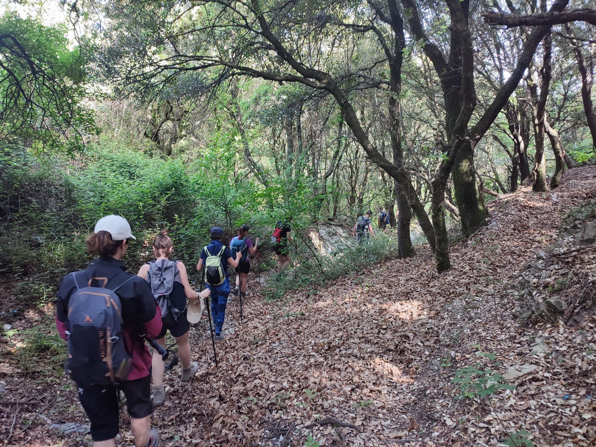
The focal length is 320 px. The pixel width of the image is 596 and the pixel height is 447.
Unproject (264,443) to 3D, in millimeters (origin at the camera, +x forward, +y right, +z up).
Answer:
(3230, -337, -2218)

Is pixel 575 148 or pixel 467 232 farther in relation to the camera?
pixel 575 148

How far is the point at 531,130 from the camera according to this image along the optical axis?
59.9 feet

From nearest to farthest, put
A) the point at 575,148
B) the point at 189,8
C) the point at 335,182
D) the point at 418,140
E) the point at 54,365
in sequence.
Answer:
the point at 54,365 → the point at 189,8 → the point at 418,140 → the point at 335,182 → the point at 575,148

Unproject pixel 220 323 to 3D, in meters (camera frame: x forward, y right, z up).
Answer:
(6.03, -1.46, -1.89)

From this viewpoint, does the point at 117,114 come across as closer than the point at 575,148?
Yes

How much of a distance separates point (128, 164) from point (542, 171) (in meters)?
14.1

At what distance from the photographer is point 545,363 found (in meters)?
3.22

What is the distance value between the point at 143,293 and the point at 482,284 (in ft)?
18.4

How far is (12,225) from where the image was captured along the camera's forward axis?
729 cm

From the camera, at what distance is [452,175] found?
8.85 m

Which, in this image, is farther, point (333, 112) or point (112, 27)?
point (333, 112)

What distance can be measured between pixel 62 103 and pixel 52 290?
3814 mm

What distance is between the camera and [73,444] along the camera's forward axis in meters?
3.20

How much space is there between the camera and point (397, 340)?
4738 millimetres

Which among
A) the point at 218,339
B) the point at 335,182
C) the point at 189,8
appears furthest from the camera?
the point at 335,182

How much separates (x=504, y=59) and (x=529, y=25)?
8.19 m

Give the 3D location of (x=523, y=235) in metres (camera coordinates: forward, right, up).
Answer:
(7.32, 5.17, -0.28)

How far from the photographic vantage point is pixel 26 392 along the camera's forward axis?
3977mm

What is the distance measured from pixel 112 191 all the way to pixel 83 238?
1899 millimetres

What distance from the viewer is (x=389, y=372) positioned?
407cm

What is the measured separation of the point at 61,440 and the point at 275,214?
6793 mm

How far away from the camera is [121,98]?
8320mm
